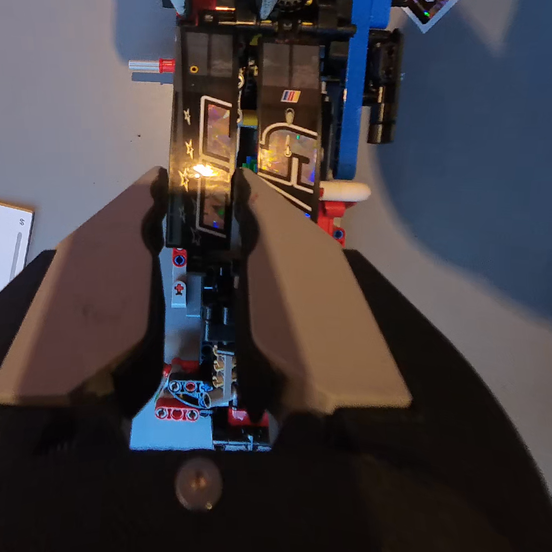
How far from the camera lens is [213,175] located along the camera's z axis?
0.14 m

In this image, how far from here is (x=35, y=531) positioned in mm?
47

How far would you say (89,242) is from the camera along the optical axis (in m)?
0.09

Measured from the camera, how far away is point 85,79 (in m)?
0.18

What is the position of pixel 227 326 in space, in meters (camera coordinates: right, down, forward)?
(-0.025, 0.020, 0.179)

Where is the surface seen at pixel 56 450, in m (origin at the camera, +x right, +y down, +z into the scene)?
(-0.035, 0.026, 0.061)

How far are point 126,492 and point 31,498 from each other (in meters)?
0.01

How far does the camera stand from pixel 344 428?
0.226ft

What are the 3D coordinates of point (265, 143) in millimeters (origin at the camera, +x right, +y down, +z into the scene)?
(-6, -51, 142)

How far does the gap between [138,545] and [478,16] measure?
26.6 centimetres

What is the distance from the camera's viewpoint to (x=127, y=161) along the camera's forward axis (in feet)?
0.64

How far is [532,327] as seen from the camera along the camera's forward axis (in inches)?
10.74

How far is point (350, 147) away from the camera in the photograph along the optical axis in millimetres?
167

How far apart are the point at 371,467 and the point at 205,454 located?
22mm

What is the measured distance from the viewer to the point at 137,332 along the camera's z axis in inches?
2.87

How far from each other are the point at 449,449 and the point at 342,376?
0.02 metres

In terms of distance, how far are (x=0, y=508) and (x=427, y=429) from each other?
0.06 meters
